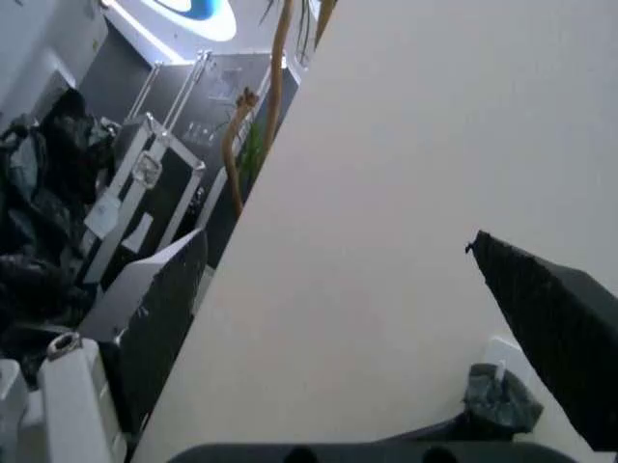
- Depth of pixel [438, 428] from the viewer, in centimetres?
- 37.3 cm
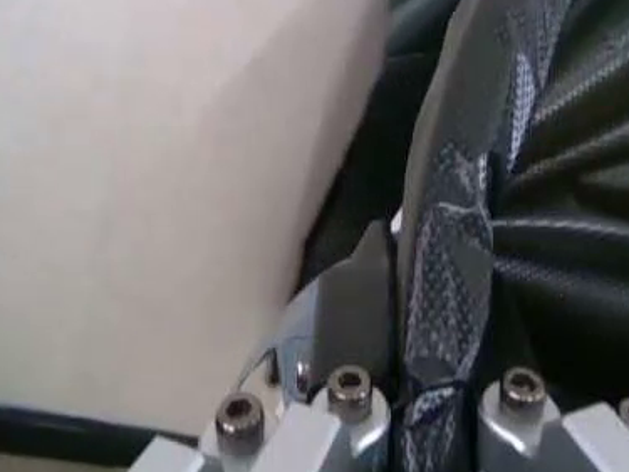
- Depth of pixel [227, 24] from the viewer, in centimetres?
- 37.0 cm
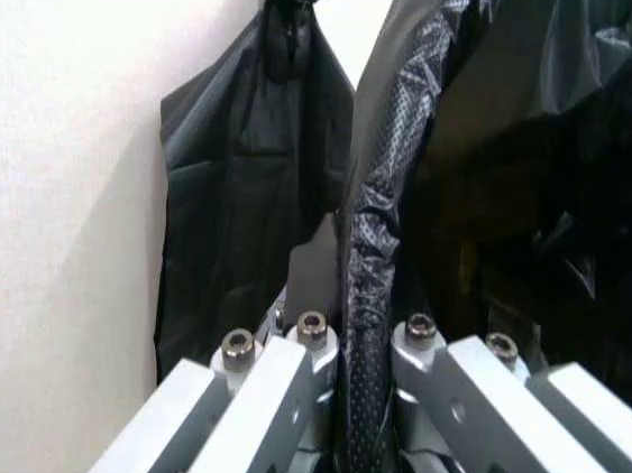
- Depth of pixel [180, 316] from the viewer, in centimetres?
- 34.4 cm
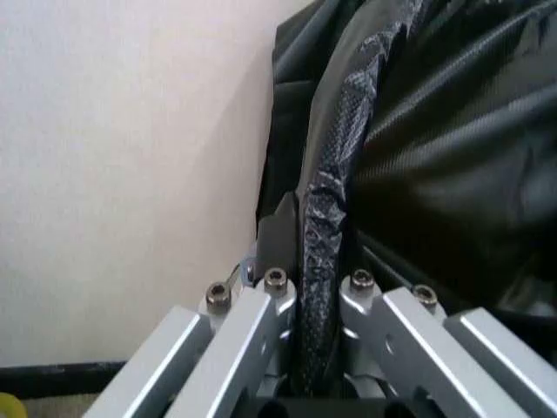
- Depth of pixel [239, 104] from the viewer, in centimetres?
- 36.4 cm
